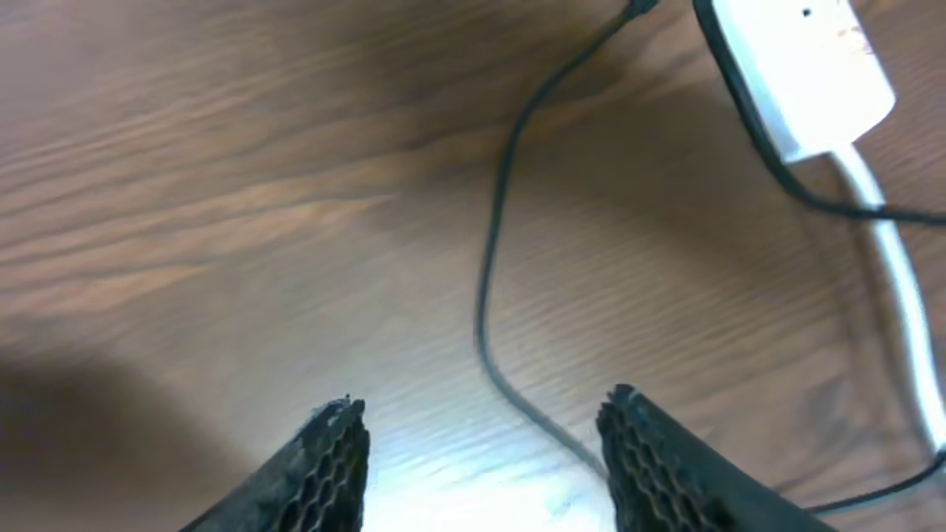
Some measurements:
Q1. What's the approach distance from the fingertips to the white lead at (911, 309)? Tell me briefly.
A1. 160 mm or so.

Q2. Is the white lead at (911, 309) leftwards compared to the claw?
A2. Nope

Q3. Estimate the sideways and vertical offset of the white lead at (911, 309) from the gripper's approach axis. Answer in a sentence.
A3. Go 245 mm to the right and 62 mm down.

